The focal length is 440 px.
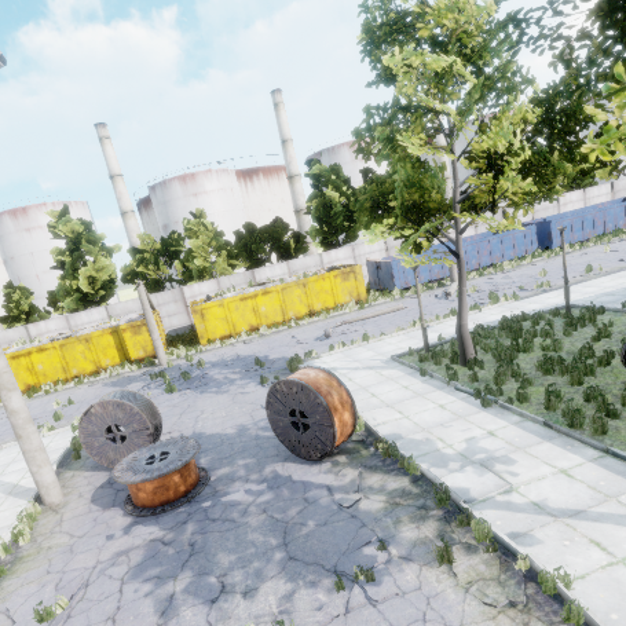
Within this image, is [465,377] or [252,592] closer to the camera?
[252,592]

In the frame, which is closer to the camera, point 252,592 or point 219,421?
point 252,592

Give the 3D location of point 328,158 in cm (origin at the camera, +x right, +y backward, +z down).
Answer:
(206, -6911, -2260)

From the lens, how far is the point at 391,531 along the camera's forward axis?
7155 mm

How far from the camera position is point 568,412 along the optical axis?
922 centimetres

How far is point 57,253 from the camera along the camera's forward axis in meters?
32.8

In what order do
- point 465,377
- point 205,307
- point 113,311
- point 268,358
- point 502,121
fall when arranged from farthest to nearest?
point 113,311 > point 205,307 > point 268,358 > point 465,377 > point 502,121

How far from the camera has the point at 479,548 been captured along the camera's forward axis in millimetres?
6303

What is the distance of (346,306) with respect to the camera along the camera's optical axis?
29531 millimetres

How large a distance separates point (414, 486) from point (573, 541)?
2.74 m

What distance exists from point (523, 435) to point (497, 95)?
9864mm

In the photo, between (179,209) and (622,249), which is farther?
(179,209)

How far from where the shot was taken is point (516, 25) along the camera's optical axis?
16.8 feet

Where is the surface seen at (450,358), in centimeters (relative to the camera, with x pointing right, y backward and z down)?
(452, -1473, 158)

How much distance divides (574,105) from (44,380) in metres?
28.1

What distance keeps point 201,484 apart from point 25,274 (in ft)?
198

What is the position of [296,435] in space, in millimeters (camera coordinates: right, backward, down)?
(-406, -10211, 2948)

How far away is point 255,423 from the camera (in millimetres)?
13238

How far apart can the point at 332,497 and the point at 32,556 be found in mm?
6419

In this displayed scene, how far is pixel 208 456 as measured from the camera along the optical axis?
1156 cm

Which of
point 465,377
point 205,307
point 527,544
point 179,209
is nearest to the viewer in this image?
point 527,544

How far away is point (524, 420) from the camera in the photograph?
10.1 metres

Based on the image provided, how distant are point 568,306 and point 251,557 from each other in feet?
50.9
